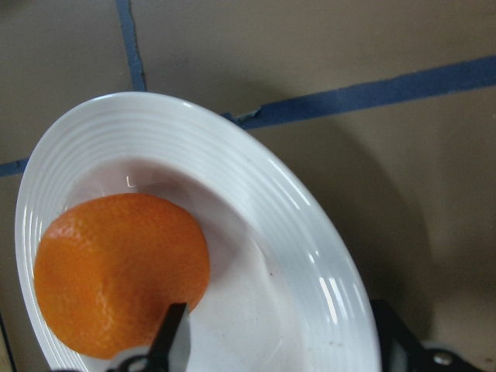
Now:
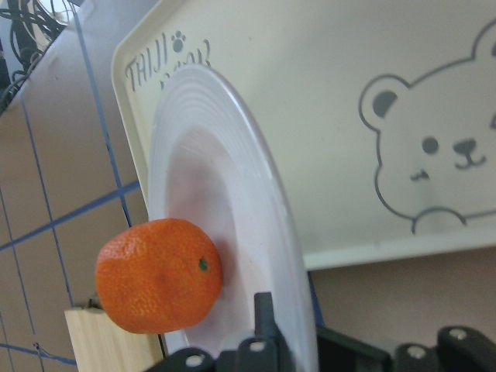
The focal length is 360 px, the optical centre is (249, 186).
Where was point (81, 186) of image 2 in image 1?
out of view
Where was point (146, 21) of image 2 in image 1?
out of view
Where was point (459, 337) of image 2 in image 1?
on the gripper
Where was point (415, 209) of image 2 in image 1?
out of view
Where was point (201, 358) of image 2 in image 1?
on the gripper
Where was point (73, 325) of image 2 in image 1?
out of view
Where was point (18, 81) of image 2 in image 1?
out of view
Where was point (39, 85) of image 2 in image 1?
out of view
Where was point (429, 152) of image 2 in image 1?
out of view
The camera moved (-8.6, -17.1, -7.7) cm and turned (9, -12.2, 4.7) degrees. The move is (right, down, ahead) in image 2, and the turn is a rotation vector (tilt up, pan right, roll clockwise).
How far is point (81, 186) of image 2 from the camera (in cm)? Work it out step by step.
In image 1: out of view, so can't triangulate
Depth by eye: about 52.1 cm
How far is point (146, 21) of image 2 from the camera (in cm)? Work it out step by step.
In image 1: out of view, so can't triangulate
Depth by eye: about 36.3 cm
